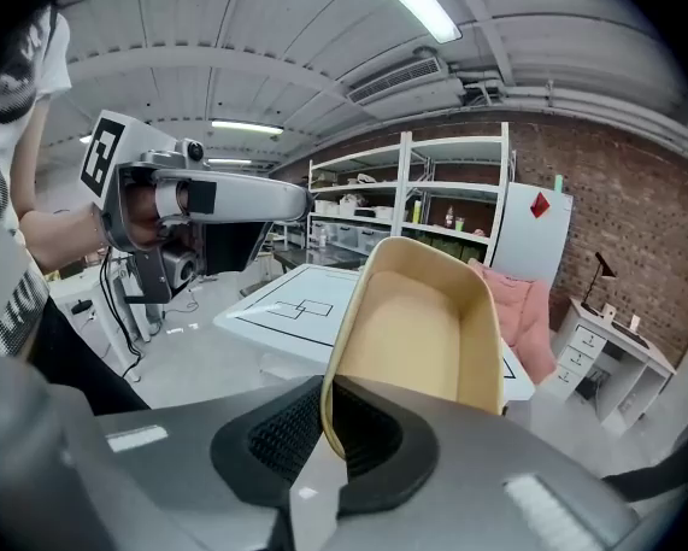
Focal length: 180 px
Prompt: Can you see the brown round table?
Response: no

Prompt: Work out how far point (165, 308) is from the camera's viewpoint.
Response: It's 1.66m away.

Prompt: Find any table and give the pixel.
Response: (295, 309)

